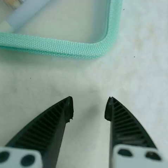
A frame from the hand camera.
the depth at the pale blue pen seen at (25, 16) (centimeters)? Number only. 15.7
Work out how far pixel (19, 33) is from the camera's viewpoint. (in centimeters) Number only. 17.2
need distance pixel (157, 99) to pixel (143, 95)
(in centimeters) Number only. 1.5
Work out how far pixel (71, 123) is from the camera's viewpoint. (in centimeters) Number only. 16.7
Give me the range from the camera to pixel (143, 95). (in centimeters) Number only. 17.5
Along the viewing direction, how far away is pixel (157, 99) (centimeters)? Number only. 17.5
